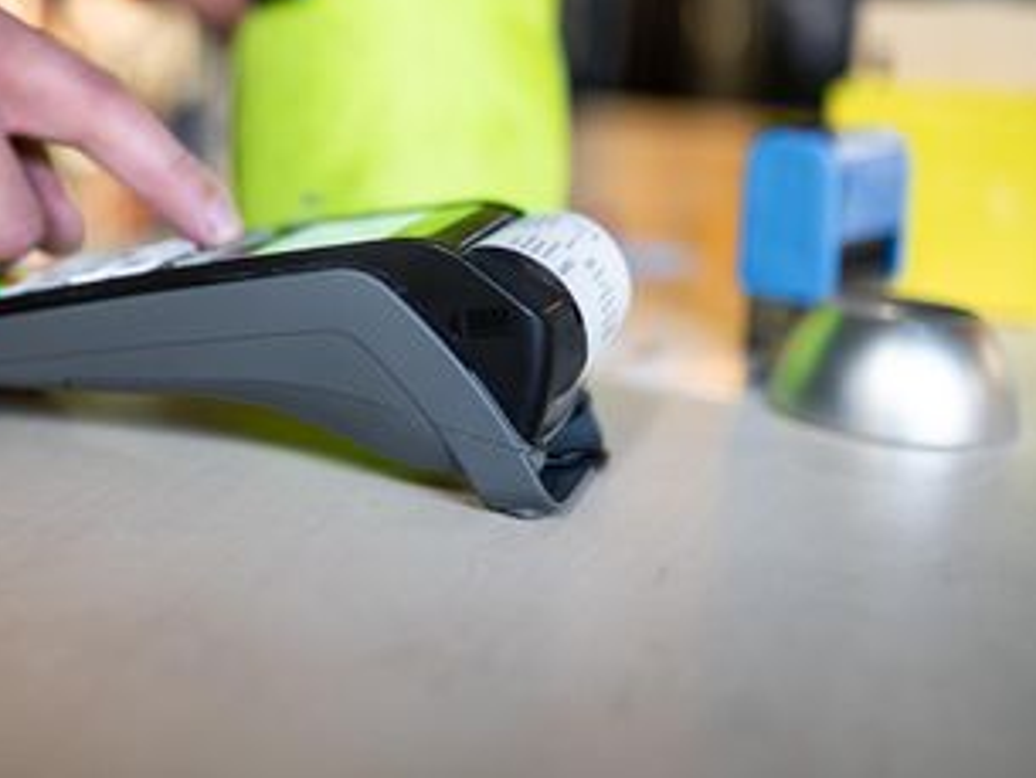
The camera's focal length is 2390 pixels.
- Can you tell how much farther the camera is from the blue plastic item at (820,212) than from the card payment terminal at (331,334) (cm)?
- Approximately 13.2 centimeters
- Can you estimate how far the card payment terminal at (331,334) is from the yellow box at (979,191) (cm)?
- Approximately 30.4 centimeters
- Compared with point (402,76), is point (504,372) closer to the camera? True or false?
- True
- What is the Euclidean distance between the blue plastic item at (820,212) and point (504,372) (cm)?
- Approximately 19.0 centimeters
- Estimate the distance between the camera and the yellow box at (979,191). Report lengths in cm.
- Approximately 77.6 centimeters
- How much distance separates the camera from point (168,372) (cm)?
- Approximately 59.2 centimeters
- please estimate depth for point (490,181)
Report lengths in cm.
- Approximately 69.3 centimeters
